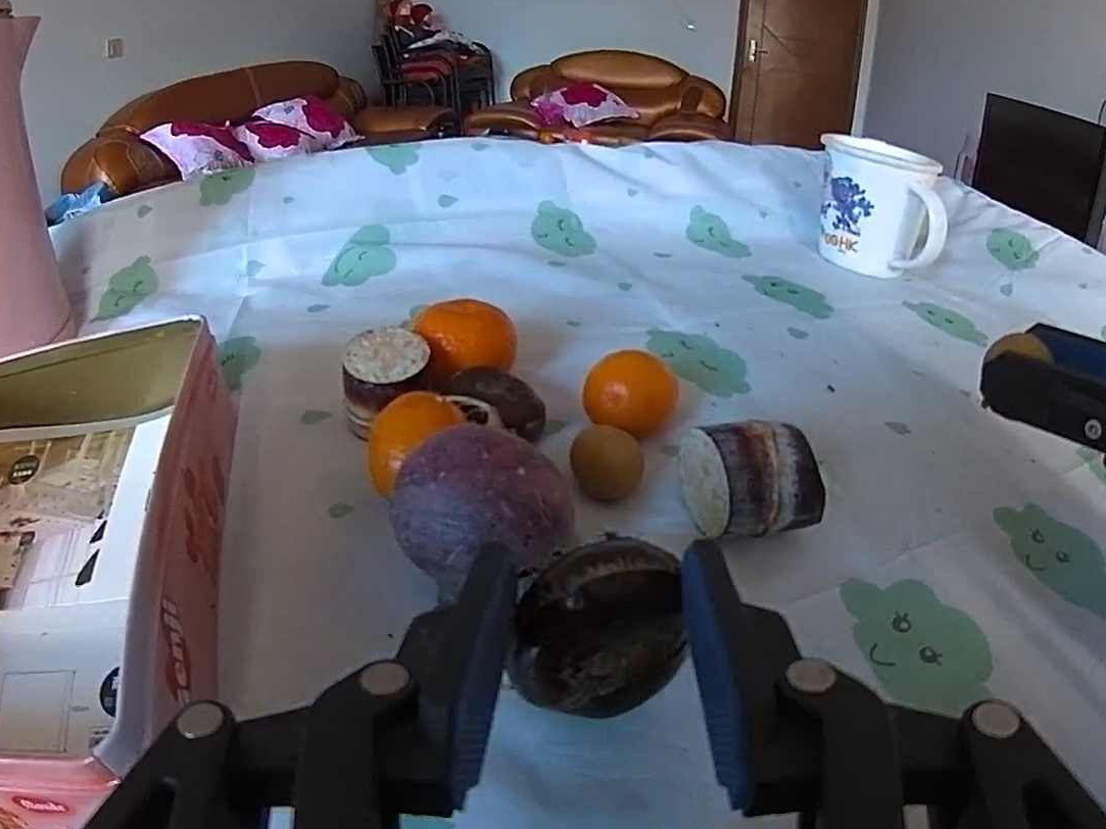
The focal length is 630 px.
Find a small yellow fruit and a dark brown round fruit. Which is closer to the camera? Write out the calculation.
Small yellow fruit: pixel (607, 460), depth ≈ 20.9 cm
Dark brown round fruit: pixel (602, 640), depth ≈ 11.4 cm
Depths: 11.4 < 20.9
Answer: dark brown round fruit
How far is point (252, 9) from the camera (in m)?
2.547
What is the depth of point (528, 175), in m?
0.454
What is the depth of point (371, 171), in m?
0.420
